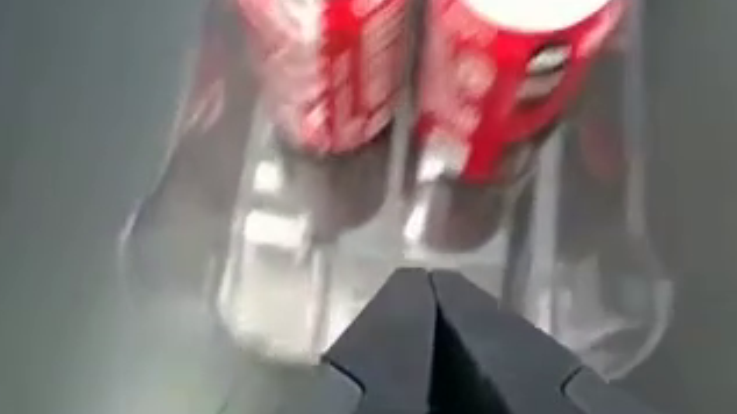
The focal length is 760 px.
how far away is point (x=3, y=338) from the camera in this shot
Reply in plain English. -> Roughly 330 millimeters.
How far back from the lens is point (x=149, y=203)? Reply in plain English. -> Approximately 352 millimeters.
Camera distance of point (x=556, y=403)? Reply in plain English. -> The depth is 68 millimeters.
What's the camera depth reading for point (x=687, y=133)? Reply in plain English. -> 371 millimeters.
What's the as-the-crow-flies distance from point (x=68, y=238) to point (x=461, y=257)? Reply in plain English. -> Just about 181 millimeters.
